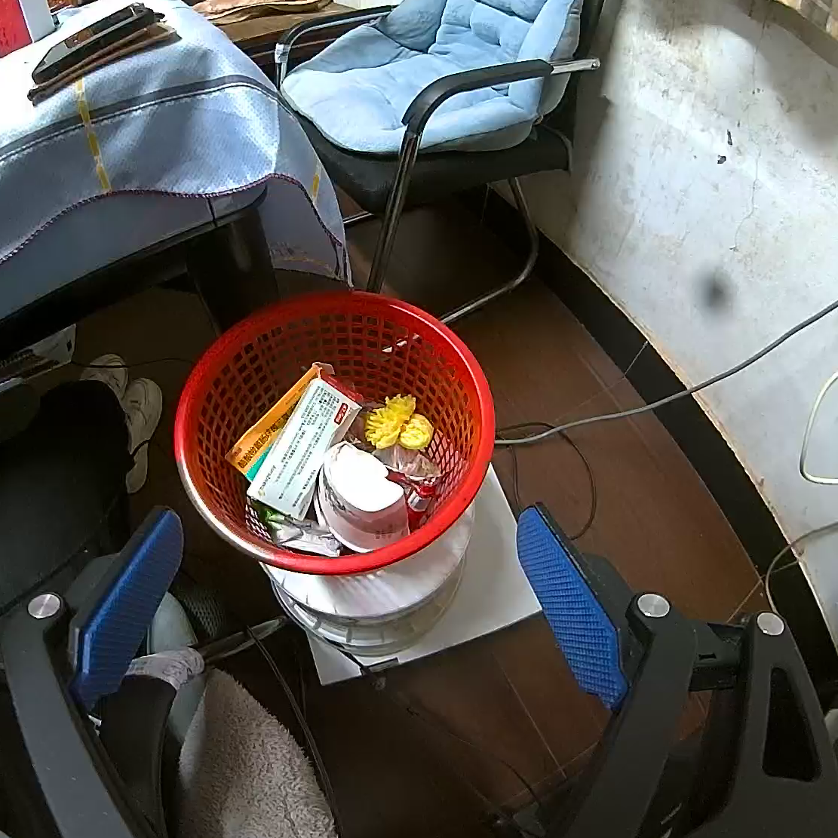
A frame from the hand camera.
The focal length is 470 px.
Query: Does the width of the red trash basket located at (385, 345) exceed 100 mm?
Result: Yep
Query: is the red trash basket located at (385, 345) down or up from the black phone in the photo? one word answer
Result: down
Query: Toward the black phone: must the red trash basket located at (385, 345) shift left or right in the frame?
Result: left
